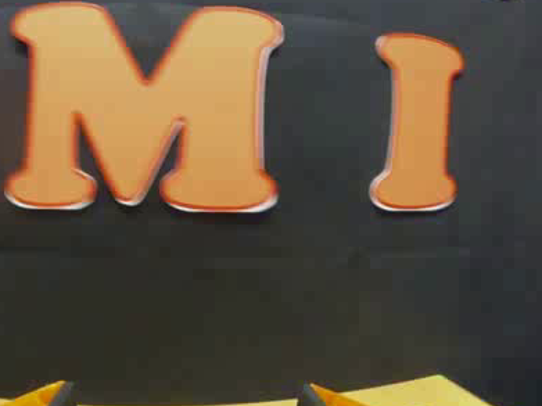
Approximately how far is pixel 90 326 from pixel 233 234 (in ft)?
0.871

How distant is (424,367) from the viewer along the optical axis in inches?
27.36

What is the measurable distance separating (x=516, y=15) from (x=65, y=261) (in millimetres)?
882

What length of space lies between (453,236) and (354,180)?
203 mm

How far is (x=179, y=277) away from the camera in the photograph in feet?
2.017

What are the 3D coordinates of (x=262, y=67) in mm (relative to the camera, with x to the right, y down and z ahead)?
(-6, -210, 581)

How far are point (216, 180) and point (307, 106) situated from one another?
0.564ft

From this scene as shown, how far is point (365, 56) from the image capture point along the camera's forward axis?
0.606m

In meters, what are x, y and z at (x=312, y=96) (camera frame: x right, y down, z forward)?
(0.061, -0.167, 0.601)

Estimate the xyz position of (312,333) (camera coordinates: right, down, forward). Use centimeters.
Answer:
(6.8, 22.1, 64.3)

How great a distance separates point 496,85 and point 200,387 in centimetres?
72.8

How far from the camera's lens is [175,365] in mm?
628

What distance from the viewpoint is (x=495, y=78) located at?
2.113 feet

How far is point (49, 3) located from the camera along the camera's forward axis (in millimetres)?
503

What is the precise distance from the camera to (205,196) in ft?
1.935

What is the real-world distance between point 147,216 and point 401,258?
0.382m

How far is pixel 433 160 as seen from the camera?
24.80 inches

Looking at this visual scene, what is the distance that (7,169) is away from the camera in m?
0.532
